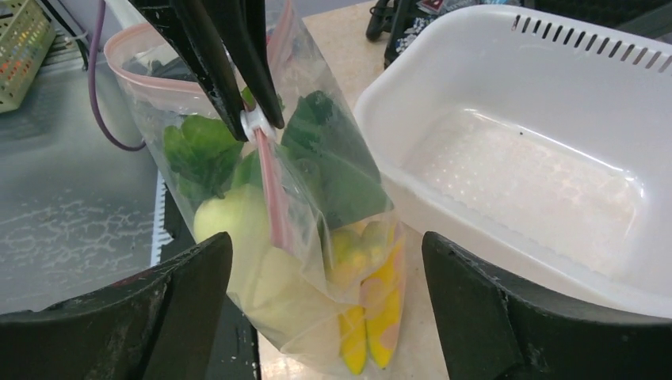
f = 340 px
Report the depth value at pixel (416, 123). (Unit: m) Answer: 0.477 m
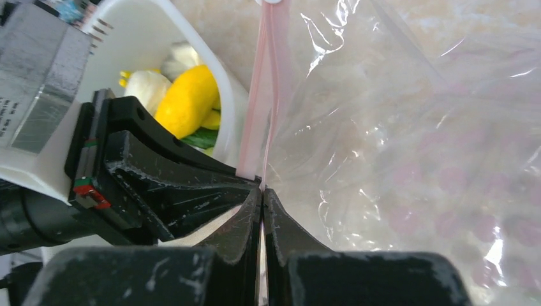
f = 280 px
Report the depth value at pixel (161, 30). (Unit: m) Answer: 0.381 m
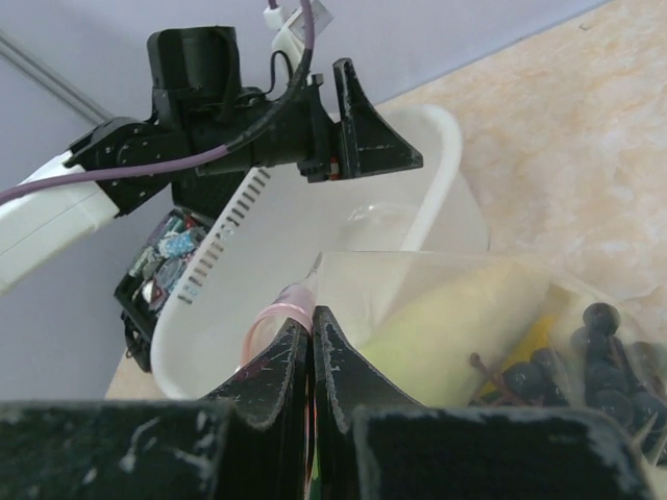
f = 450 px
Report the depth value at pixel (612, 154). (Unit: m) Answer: 0.439 m
